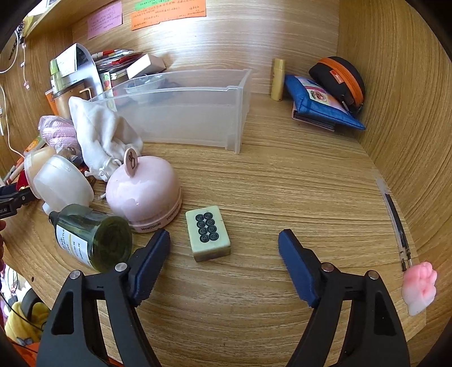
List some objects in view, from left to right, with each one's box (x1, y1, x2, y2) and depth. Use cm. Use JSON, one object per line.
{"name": "green glass bottle", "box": [49, 204, 132, 272], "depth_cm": 8.2}
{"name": "white cloth pouch", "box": [69, 97, 143, 182], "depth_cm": 12.2}
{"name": "clear plastic bin", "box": [91, 69, 251, 153], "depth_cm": 16.7}
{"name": "pink round container", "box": [106, 148, 182, 233], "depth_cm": 10.8}
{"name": "white box", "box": [127, 54, 166, 79], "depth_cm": 29.4}
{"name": "gold cylindrical bottle", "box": [271, 58, 285, 101], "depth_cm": 31.0}
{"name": "blue pouch", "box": [285, 75, 366, 130], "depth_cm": 21.0}

